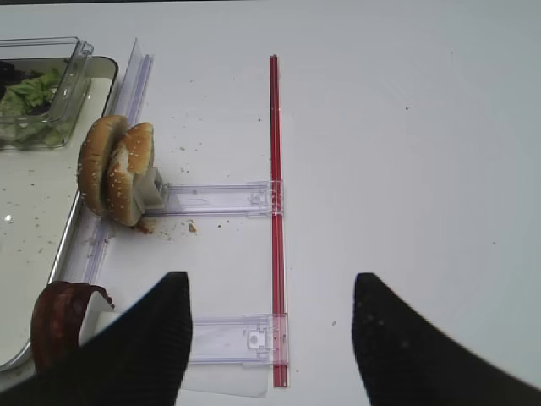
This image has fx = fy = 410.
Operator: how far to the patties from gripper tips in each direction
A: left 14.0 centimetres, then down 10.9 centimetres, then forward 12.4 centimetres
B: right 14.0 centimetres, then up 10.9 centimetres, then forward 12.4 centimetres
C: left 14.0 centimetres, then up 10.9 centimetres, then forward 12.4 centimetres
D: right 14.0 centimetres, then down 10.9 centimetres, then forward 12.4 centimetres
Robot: A
